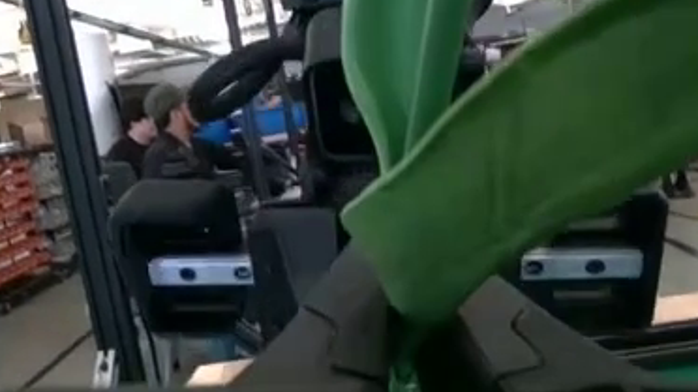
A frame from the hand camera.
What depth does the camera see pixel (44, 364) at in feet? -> 11.2 feet
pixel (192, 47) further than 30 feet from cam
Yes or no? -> no
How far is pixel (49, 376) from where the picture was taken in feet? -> 10.7 feet
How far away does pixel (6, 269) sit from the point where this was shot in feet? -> 15.5 feet
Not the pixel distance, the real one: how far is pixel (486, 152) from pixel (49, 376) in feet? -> 12.2 feet
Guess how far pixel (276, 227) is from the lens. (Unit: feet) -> 0.6 feet
